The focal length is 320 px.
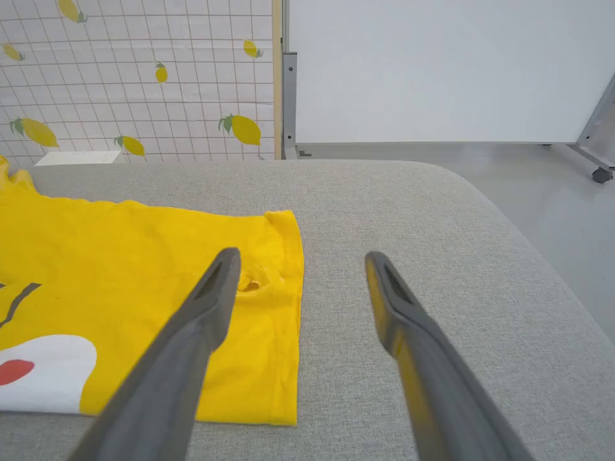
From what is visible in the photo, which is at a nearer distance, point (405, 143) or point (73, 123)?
point (73, 123)

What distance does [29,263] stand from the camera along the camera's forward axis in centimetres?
27.1

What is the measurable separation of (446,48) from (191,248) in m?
1.06

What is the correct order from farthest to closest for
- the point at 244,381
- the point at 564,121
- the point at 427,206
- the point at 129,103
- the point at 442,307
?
the point at 564,121, the point at 129,103, the point at 427,206, the point at 442,307, the point at 244,381

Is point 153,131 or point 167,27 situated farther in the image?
point 153,131

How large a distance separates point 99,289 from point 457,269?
1.069 ft

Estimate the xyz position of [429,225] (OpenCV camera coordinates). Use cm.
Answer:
(13.8, -0.5, 36.6)

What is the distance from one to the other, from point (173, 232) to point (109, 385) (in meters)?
0.15

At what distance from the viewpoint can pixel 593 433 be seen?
21.4 cm

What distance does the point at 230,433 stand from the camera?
19.3 cm

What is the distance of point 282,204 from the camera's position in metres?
0.37

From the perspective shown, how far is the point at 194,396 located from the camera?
0.225 feet

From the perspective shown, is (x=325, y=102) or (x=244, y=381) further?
(x=325, y=102)

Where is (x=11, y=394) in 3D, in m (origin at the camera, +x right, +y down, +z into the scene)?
(-0.184, 0.103, 0.181)

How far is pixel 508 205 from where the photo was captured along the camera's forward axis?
1066 mm

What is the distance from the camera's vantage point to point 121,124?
2.840ft

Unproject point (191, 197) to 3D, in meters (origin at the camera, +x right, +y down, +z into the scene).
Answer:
(-0.138, -0.039, 0.374)

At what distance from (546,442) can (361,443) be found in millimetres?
125

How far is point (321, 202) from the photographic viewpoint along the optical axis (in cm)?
38.3

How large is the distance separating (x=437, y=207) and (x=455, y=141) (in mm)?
972

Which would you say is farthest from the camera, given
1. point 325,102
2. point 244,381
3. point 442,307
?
point 325,102

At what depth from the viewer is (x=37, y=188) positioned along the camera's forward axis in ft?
1.21

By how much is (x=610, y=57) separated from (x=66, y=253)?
1.59 meters
